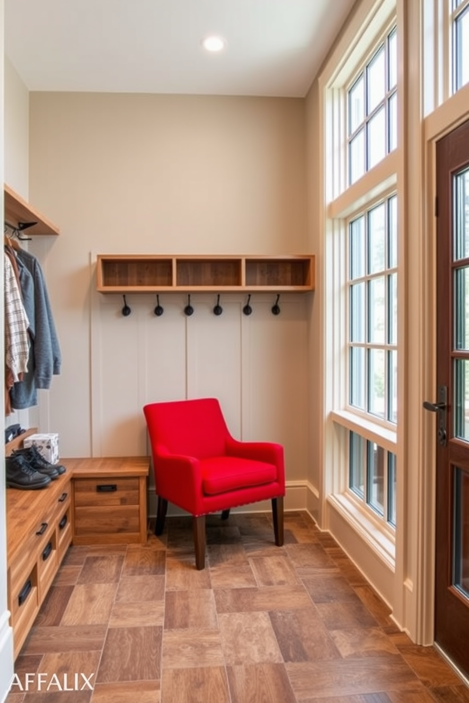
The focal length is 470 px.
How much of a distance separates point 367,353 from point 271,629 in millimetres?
1558

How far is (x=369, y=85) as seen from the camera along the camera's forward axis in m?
2.69

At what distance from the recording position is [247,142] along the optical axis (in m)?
3.41

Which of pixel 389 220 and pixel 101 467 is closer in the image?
pixel 389 220

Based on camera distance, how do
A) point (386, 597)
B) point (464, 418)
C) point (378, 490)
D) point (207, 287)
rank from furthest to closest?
1. point (207, 287)
2. point (378, 490)
3. point (386, 597)
4. point (464, 418)

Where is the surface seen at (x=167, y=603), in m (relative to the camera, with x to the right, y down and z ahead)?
(-0.32, 1.22, 2.26)

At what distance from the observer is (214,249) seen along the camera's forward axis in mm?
3393

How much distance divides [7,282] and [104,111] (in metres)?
1.65

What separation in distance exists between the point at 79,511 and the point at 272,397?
1.51m

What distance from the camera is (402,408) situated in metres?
2.02

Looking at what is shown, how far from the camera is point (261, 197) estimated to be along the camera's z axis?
3.43 metres

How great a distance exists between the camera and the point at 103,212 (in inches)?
130

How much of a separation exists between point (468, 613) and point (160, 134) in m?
3.29

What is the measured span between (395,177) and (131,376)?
212cm

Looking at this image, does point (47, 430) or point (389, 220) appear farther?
point (47, 430)

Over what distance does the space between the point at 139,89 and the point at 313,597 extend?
3359mm

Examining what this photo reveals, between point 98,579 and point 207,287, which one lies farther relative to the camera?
point 207,287

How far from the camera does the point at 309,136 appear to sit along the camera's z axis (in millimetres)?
3346

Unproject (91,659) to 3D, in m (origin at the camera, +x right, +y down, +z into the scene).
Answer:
(-0.57, 1.22, 1.86)

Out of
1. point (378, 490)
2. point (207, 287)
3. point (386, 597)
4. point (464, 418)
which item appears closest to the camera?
point (464, 418)

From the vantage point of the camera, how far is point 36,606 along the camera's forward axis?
2115 mm

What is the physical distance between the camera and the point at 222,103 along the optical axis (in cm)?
338

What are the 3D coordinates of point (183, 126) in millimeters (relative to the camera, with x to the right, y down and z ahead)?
(-364, -1612, 3355)
